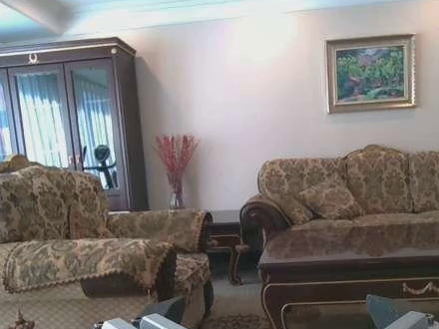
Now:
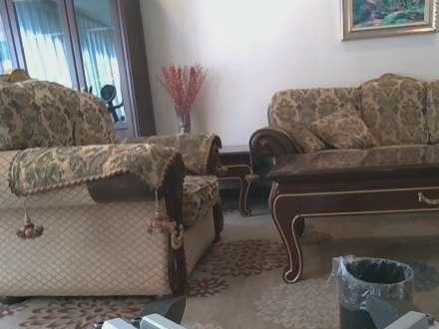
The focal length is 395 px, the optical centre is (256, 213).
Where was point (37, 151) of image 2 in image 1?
[33, 246]
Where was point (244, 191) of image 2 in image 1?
[234, 260]
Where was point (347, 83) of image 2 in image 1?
[334, 153]
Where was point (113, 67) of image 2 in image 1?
[108, 136]
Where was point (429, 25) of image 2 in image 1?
[409, 101]
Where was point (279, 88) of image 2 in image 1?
[269, 158]
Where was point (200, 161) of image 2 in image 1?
[191, 239]
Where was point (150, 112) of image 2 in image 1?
[142, 177]
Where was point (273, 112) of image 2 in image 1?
[263, 180]
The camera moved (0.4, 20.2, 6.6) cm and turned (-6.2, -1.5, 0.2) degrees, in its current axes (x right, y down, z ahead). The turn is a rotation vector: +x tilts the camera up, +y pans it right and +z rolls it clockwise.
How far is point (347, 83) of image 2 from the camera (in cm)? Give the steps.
In image 1: (334, 153)
Lens distortion: small
Without the rotation = (334, 153) rotated by (6.2, 1.5, -0.2) degrees = (346, 108)
Parallax in y = 108 - 83 = 25 px
Pixels from centre = 108 - 213 = -105 px
Depth = (focal length · move down - pixels from centre · move ahead) / parallax = (395 · 20.2 - (-105) · 6.6) / 25 = (7979 - (-693)) / 25 = 8672 / 25 = 346.9 cm
